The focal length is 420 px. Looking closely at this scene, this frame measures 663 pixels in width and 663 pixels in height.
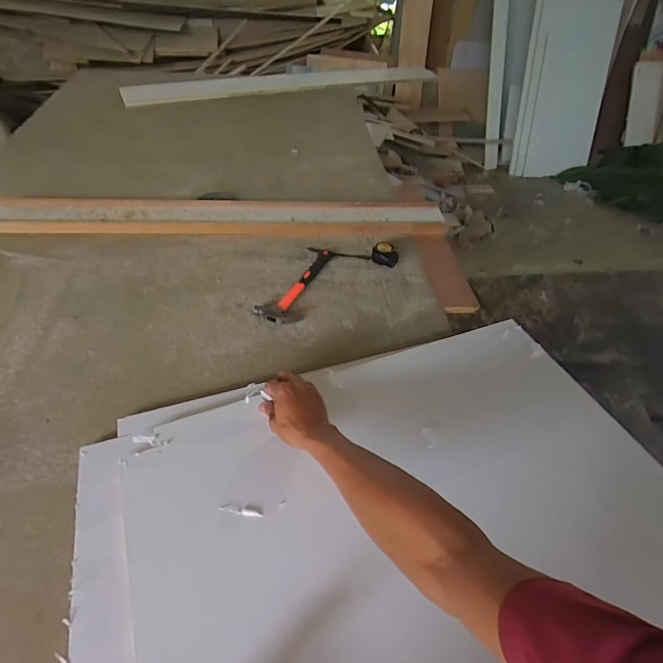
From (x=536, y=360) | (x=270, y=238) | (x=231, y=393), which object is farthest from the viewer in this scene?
(x=270, y=238)

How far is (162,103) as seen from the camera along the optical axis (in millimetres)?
1540

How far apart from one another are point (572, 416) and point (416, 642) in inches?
17.63

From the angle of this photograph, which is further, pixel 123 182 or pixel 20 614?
pixel 123 182

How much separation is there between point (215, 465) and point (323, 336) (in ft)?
1.111

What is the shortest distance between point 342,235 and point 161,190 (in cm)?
51.2

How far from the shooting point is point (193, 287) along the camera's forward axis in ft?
2.979

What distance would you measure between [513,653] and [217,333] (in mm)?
684

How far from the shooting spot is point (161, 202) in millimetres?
1100

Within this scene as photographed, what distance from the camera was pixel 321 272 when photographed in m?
0.975

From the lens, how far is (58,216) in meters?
1.012

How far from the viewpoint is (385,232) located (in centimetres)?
109.8

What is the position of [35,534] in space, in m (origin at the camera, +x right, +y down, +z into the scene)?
(-0.388, 0.266, 0.548)

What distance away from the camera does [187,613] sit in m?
0.473

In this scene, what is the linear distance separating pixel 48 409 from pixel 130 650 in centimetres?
39.9

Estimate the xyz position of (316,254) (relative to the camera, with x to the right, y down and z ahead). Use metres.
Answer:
(-0.036, -0.183, 0.999)

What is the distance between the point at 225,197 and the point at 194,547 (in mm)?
916

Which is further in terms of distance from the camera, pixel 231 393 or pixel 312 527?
pixel 231 393

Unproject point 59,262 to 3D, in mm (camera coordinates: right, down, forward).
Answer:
(-601, -151, 923)

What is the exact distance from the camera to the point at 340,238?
107.6 centimetres

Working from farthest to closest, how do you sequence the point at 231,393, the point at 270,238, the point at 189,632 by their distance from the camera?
the point at 270,238
the point at 231,393
the point at 189,632

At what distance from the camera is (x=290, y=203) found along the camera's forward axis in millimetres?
1119

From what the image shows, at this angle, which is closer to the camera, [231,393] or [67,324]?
[231,393]
